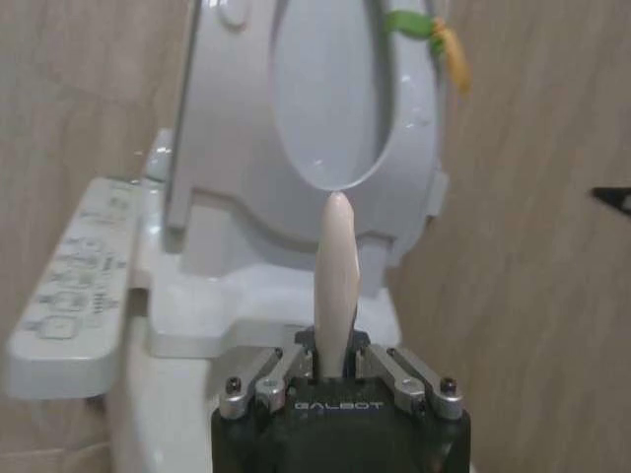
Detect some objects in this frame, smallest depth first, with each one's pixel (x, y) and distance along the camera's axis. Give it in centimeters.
1. white toilet: [285, 104], 46.3 cm
2. green and yellow strap: [442, 38], 48.5 cm

